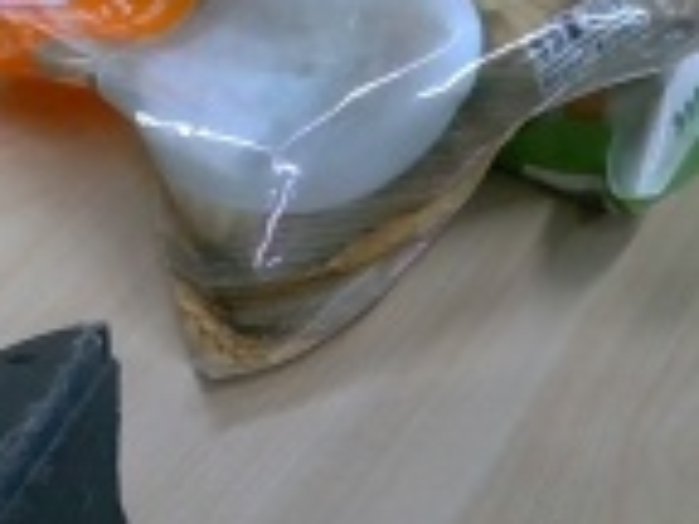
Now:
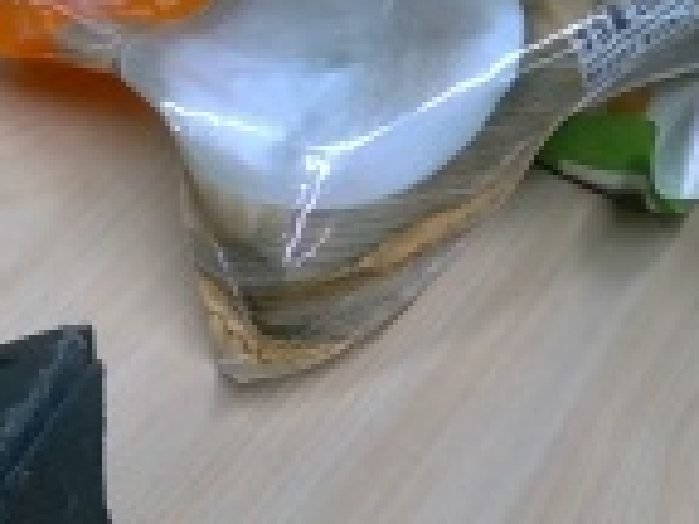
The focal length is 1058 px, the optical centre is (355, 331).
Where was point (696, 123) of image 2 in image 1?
[649, 126]
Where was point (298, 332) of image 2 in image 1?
[269, 331]
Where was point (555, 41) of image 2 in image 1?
[511, 50]
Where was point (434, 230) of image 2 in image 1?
[398, 232]
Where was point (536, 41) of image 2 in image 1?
[493, 50]
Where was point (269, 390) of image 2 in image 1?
[242, 387]
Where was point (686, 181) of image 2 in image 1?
[640, 182]
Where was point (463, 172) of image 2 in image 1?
[426, 176]
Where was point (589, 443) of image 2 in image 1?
[549, 432]
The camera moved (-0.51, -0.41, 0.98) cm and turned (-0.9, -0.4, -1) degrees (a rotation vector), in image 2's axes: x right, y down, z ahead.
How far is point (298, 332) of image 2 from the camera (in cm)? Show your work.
In image 1: (269, 331)
Lens distortion: small
Without the rotation = (269, 331) rotated by (0.9, 0.4, 1) degrees = (277, 313)
Parallax in x = 277 - 298 = -21 px
Pixels from centre = 277 - 355 = -78 px
Depth = (focal length × move right - pixels from centre × move ahead) / parallax = (1058 × (-0.51) - (-78) × 0.98) / (-21) = (-539.58 - (-76.44)) / (-21) = -463.14 / (-21) = 22.1 cm
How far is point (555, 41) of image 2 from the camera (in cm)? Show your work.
In image 1: (511, 50)
Lens distortion: small
Without the rotation = (511, 50) rotated by (0.9, 0.4, 1) degrees = (524, 35)
Parallax in x = 524 - 555 = -31 px
Pixels from centre = 524 - 355 = 169 px
Depth = (focal length × move right - pixels from centre × move ahead) / parallax = (1058 × (-0.51) - 169 × 0.98) / (-31) = (-539.58 - 165.62) / (-31) = -705.2 / (-31) = 22.7 cm
